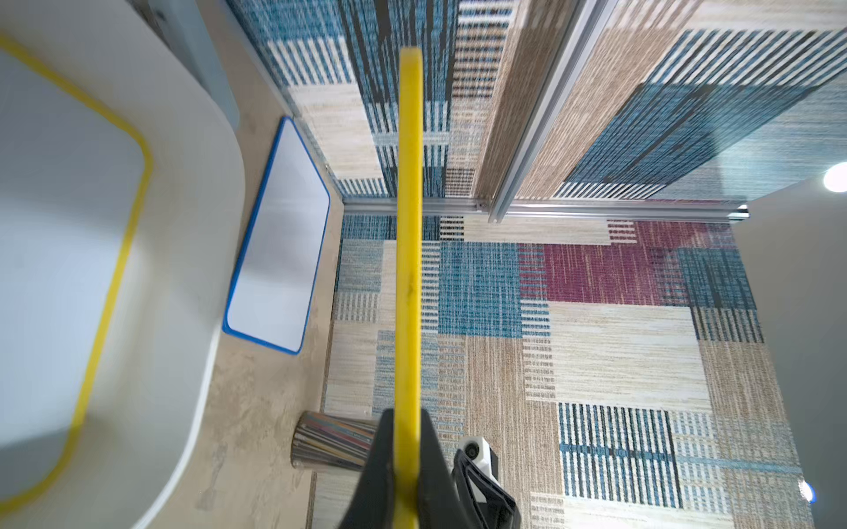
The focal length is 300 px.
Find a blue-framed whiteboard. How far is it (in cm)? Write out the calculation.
Position in the image: (271, 289)
Edge pixels: (260, 344), (303, 141)
Size in the image = sqrt((303 - 260)**2 + (344 - 141)**2) = 208 px
Physical size ~ 29.2 cm
Distance from the camera = focal length * physical size / size in the image = 300 * 29.2 / 208 = 42.1 cm
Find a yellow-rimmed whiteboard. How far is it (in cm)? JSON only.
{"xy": [75, 158], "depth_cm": 17.8}
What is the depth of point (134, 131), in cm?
21.3
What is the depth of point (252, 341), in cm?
36.5
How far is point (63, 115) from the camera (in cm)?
17.3
